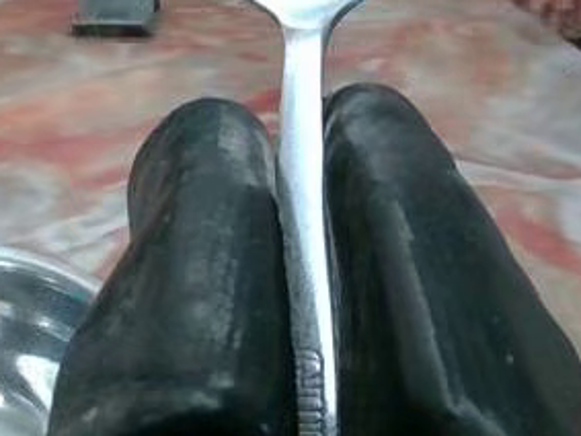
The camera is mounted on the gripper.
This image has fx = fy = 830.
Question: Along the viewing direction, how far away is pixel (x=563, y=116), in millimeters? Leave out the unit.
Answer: 508

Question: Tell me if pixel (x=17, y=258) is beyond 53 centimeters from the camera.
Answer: no

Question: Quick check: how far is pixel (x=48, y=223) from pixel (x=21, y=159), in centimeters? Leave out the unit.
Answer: 6.7

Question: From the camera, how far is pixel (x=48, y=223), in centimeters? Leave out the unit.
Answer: 36.1

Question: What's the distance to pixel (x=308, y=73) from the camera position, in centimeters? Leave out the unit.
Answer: 11.2

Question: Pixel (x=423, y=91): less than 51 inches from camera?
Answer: yes

